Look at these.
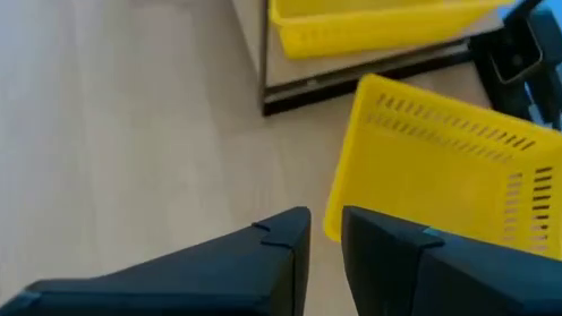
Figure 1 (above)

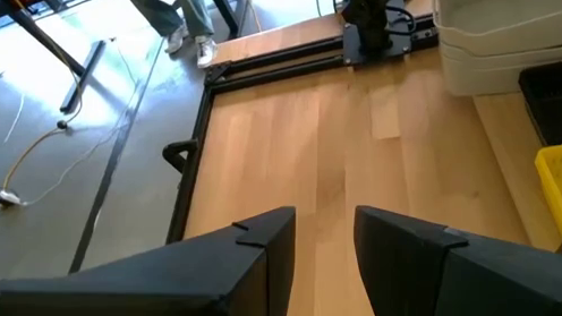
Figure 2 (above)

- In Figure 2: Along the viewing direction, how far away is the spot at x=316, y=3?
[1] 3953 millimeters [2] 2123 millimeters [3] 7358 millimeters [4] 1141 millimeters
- 2
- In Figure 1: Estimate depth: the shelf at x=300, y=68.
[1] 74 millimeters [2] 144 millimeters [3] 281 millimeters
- 3
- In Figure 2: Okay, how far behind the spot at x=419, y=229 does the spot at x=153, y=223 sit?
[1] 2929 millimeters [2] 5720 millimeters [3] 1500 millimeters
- 3
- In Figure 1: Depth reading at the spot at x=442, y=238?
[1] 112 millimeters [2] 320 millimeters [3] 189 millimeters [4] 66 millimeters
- 4
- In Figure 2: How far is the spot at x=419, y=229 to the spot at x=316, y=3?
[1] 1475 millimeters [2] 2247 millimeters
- 2
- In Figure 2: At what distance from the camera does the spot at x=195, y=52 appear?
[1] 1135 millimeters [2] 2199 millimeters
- 2
